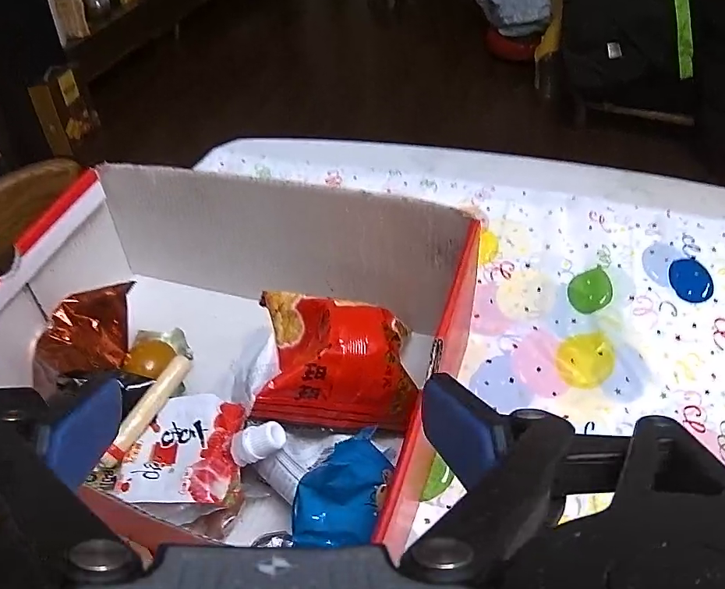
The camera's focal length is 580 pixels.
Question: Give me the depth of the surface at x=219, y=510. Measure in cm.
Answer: Roughly 29.5 cm

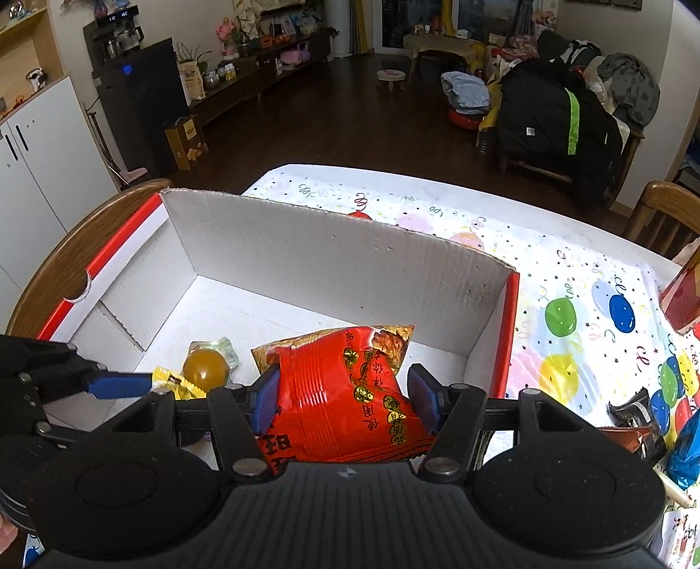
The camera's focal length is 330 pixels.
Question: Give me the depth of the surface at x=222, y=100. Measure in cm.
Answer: Roughly 209.8 cm

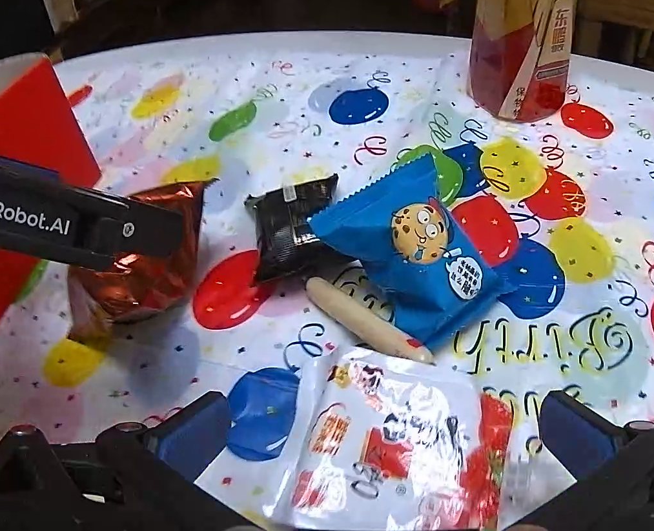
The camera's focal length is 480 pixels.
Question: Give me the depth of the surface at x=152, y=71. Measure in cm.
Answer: Roughly 45.5 cm

